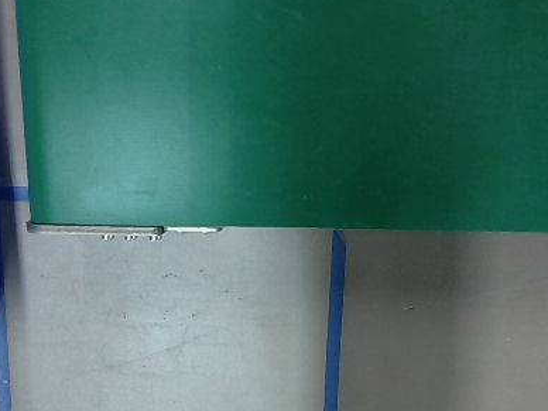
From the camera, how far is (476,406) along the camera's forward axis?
1.523 feet

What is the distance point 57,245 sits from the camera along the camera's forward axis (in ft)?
1.511

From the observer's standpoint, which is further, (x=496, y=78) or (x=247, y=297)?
(x=247, y=297)

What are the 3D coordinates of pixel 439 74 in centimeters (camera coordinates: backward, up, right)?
(-36.9, 7.3, 9.3)

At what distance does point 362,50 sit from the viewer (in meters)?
0.369

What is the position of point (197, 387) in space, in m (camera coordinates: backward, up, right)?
(-0.470, -0.132, -0.056)

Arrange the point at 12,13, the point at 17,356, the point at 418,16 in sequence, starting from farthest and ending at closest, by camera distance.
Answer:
the point at 17,356
the point at 12,13
the point at 418,16

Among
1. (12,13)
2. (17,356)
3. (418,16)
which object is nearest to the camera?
(418,16)

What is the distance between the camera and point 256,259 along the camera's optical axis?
0.456 m

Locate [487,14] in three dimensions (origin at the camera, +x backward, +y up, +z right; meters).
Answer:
(-0.364, 0.104, 0.118)

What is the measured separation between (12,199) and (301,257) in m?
0.202

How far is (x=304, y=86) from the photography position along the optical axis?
373 mm

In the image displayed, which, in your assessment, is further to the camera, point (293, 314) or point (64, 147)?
point (293, 314)

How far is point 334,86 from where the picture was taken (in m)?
0.372

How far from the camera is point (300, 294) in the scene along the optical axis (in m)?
0.458

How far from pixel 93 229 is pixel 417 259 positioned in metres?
0.216

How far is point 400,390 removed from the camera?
46.5cm

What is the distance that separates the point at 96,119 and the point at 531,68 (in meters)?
0.246

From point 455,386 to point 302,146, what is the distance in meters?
0.219

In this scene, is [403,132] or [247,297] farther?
[247,297]

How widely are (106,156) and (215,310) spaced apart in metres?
0.140

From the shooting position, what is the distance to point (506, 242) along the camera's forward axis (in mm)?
448

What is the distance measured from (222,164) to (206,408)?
0.196 meters
